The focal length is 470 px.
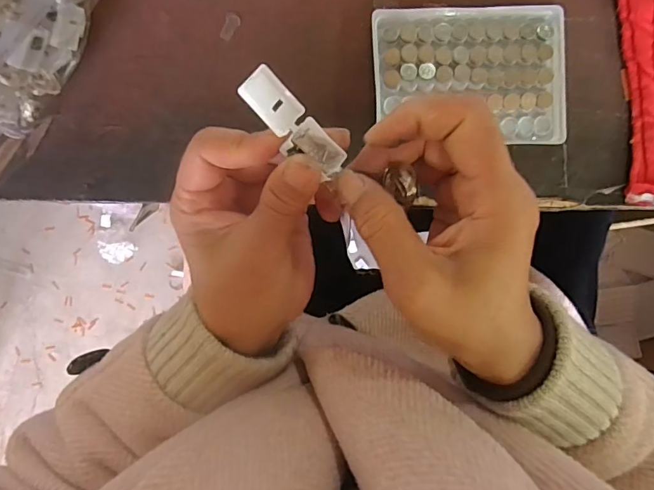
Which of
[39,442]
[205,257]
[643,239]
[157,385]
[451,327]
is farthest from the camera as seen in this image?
[643,239]

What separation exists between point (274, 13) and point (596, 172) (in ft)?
0.820

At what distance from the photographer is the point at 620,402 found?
0.242 metres

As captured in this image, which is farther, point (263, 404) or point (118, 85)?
point (118, 85)

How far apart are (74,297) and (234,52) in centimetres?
95.2

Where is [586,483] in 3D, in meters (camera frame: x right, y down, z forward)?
(0.106, 0.096, 0.197)

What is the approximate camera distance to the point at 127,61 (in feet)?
1.036

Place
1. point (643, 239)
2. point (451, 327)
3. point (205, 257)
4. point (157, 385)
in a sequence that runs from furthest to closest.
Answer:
point (643, 239) > point (157, 385) > point (205, 257) > point (451, 327)

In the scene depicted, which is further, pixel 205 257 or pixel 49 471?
pixel 49 471

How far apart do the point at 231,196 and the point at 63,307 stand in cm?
101.6

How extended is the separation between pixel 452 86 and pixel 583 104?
9.3 centimetres

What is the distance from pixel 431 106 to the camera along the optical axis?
181 mm

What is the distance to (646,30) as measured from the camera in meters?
0.304

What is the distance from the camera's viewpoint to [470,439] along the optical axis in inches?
8.17

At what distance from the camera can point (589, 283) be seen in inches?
18.73

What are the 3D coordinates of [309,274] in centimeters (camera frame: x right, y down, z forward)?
(-0.9, 1.5, 27.2)

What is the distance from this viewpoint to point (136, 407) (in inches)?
10.86

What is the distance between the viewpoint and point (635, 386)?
254mm

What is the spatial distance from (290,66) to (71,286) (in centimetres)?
96.5

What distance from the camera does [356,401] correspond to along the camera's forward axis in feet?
0.760

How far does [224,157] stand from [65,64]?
0.165 meters

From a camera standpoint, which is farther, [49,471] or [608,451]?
[49,471]

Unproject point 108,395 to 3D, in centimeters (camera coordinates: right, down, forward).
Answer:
(-12.6, 8.6, 28.9)
